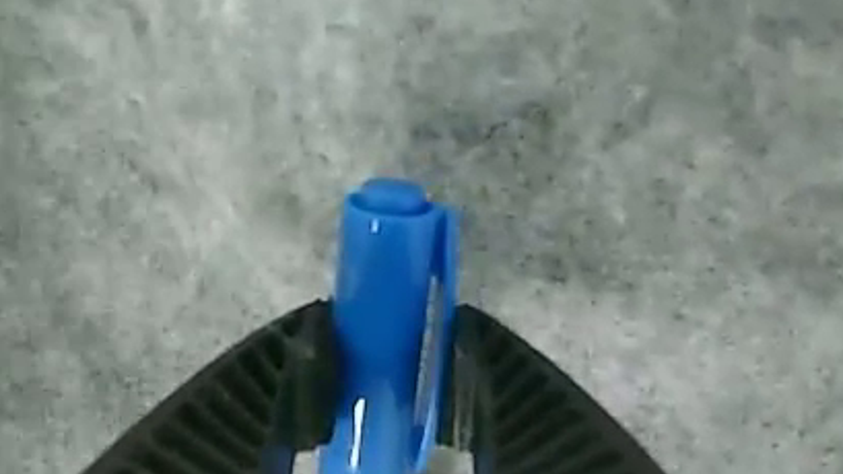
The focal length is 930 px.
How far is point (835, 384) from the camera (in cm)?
13.9
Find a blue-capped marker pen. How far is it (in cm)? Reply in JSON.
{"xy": [396, 238], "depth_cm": 11.4}
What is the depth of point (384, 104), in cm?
12.9
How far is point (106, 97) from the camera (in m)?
0.129
